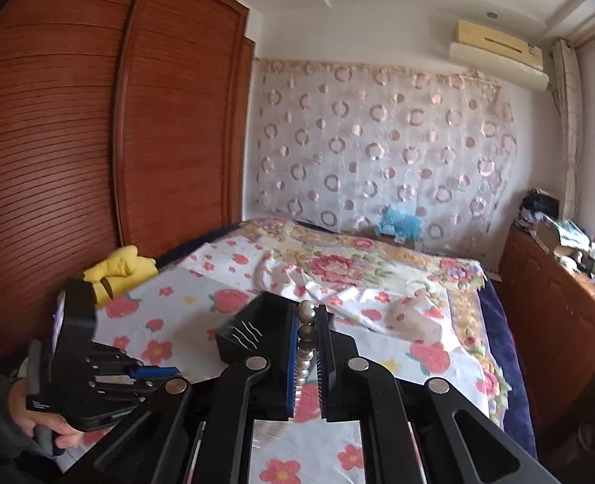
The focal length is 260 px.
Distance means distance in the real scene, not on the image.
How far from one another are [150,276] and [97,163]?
0.49m

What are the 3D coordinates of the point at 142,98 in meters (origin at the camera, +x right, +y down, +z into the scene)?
(-0.621, -0.574, 0.780)

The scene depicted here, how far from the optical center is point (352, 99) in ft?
6.14

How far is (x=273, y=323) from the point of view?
1.386 feet

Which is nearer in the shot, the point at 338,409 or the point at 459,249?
the point at 338,409

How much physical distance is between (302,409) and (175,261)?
92.7 cm

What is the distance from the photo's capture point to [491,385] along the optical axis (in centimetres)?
53.3

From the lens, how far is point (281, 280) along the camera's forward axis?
1030mm

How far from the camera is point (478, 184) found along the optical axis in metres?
1.65

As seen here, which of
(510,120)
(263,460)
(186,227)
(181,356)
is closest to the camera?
(263,460)

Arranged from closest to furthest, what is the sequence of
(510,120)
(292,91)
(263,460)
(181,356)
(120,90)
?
1. (263,460)
2. (181,356)
3. (120,90)
4. (510,120)
5. (292,91)

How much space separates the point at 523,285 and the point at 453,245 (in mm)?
721

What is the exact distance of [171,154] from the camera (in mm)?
1029

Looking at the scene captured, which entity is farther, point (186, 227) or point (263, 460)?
point (186, 227)

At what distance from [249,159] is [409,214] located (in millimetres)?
1565

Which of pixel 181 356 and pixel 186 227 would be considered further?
pixel 186 227

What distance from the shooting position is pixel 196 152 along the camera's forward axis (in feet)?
3.86

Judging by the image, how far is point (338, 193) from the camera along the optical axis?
2185 mm

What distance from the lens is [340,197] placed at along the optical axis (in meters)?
2.19

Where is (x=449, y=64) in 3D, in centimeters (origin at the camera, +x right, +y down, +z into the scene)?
(120.2, -144.7, 145.2)

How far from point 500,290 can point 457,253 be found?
502 mm

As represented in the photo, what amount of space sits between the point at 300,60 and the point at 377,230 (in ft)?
5.49

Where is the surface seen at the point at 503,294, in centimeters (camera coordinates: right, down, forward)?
(161.1, 40.3, 152.4)
